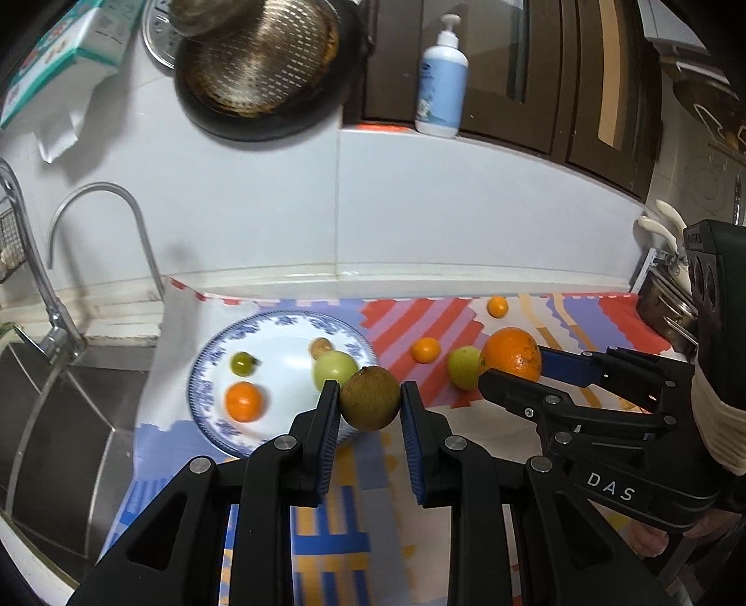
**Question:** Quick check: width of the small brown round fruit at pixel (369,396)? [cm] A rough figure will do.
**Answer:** I'd say 2 centimetres.

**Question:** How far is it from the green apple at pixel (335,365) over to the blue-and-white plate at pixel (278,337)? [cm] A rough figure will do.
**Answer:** Straight line: 12 centimetres.

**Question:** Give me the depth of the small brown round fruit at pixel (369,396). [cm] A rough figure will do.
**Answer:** Close to 10 centimetres.

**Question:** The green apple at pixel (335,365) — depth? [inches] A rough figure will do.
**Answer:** 11 inches, roughly.

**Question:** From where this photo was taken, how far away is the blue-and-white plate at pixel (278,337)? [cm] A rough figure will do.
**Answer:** 35 centimetres from the camera.

